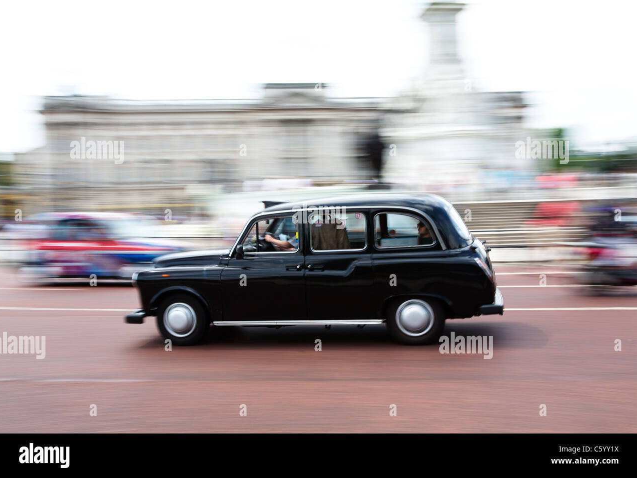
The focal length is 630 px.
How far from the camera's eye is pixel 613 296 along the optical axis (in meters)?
10.5

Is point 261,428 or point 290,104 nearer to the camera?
point 261,428

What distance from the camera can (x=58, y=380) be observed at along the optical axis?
6.18 meters

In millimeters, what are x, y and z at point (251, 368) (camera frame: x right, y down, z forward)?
(-674, 1291, 6297)

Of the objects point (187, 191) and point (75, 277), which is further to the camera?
point (187, 191)

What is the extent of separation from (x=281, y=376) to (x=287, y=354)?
32.5 inches

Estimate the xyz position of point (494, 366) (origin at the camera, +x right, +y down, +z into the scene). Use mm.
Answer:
(1719, 1239, 6140)

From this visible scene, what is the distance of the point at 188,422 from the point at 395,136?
23.6 meters

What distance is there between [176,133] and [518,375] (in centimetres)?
6200

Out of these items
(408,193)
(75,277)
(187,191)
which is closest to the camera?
(408,193)

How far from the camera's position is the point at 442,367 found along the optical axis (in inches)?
241

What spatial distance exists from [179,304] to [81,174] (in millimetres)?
57601

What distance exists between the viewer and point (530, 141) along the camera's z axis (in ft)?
140

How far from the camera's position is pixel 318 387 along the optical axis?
221 inches

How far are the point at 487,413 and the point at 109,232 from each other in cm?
1056

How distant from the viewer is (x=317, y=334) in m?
7.71

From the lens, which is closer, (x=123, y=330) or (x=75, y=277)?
(x=123, y=330)

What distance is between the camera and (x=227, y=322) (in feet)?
23.2

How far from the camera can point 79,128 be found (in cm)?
6107

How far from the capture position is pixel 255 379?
5910 millimetres

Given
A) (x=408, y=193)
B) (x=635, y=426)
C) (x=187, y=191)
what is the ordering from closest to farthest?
(x=635, y=426)
(x=408, y=193)
(x=187, y=191)

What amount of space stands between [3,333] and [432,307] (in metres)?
5.81

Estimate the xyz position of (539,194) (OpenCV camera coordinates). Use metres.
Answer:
(9.32, -1.86, 26.53)
